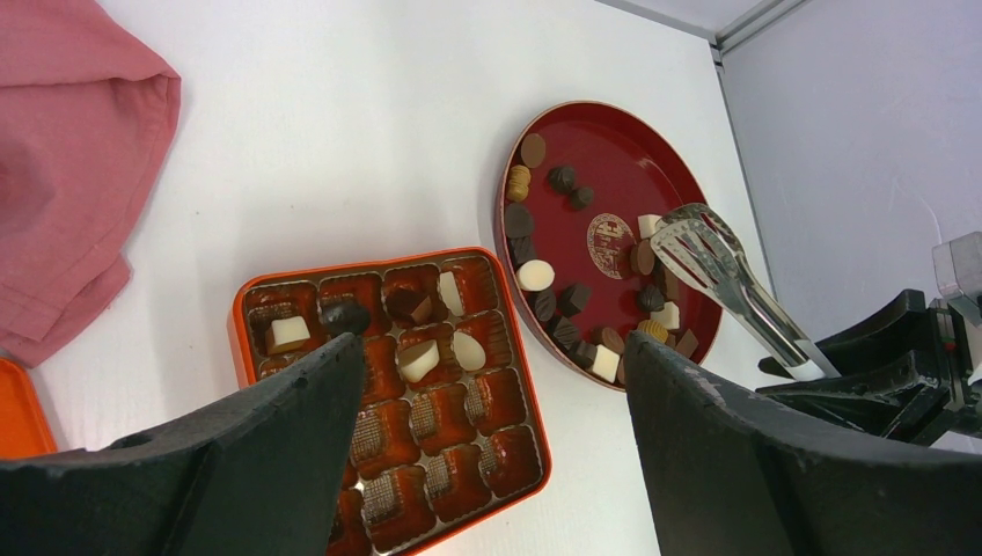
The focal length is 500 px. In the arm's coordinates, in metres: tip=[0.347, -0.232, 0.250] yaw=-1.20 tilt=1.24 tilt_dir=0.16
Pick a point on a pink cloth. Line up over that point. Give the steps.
Pink cloth: pixel (90, 89)
Where the gripper would land: (319, 397)
Offset right in the picture ≈ -0.150 m
Offset up in the picture ≈ 0.159 m
Picture right, in the arm's axes = (cos(yaw), sin(yaw)) = (cos(-1.20), sin(-1.20)) = (0.362, -0.932)
Picture up, in the arm's axes = (-sin(yaw), cos(yaw)) = (0.932, 0.362)
Move = offset right · picture right + offset up · picture up = -0.150 · (0.362, -0.932) + 0.159 · (0.932, 0.362) = (0.094, 0.197) m
Goal = tip + move = (0.347, -0.232) + (0.094, 0.197) = (0.441, -0.035) m
Length of the move = √(0.094² + 0.197²) = 0.218 m
Lined up already (within 0.02 m)? 0.218 ≥ 0.02, so no
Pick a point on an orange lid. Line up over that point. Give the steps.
Orange lid: pixel (26, 433)
Where the gripper would land: (319, 397)
Offset right in the picture ≈ -0.149 m
Offset up in the picture ≈ -0.024 m
Picture right, in the arm's axes = (cos(yaw), sin(yaw)) = (cos(-1.20), sin(-1.20)) = (0.362, -0.932)
Picture up, in the arm's axes = (-sin(yaw), cos(yaw)) = (0.932, 0.362)
Move = offset right · picture right + offset up · picture up = -0.149 · (0.362, -0.932) + (-0.024) · (0.932, 0.362) = (-0.076, 0.130) m
Goal = tip + move = (0.347, -0.232) + (-0.076, 0.130) = (0.271, -0.102) m
Length of the move = √((-0.076)² + 0.130²) = 0.151 m
Lined up already (within 0.02 m)? 0.151 ≥ 0.02, so no
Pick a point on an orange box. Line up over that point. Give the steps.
Orange box: pixel (448, 443)
Where the gripper would land: (319, 397)
Offset right in the picture ≈ 0.082 m
Offset up in the picture ≈ -0.031 m
Picture right, in the arm's axes = (cos(yaw), sin(yaw)) = (cos(-1.20), sin(-1.20)) = (0.362, -0.932)
Picture up, in the arm's axes = (-sin(yaw), cos(yaw)) = (0.932, 0.362)
Move = offset right · picture right + offset up · picture up = 0.082 · (0.362, -0.932) + (-0.031) · (0.932, 0.362) = (0.001, -0.088) m
Goal = tip + move = (0.347, -0.232) + (0.001, -0.088) = (0.348, -0.320) m
Length of the move = √(0.001² + (-0.088)²) = 0.088 m
Lined up already (within 0.02 m)? 0.088 ≥ 0.02, so no
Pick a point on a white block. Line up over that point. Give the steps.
White block: pixel (666, 315)
Where the gripper would land: (319, 397)
Offset right in the picture ≈ 0.327 m
Offset up in the picture ≈ 0.088 m
Picture right, in the arm's axes = (cos(yaw), sin(yaw)) = (cos(-1.20), sin(-1.20)) = (0.362, -0.932)
Picture up, in the arm's axes = (-sin(yaw), cos(yaw)) = (0.932, 0.362)
Move = offset right · picture right + offset up · picture up = 0.327 · (0.362, -0.932) + 0.088 · (0.932, 0.362) = (0.200, -0.273) m
Goal = tip + move = (0.347, -0.232) + (0.200, -0.273) = (0.547, -0.505) m
Length of the move = √(0.200² + (-0.273)²) = 0.338 m
Lined up already (within 0.02 m)? 0.338 ≥ 0.02, so no
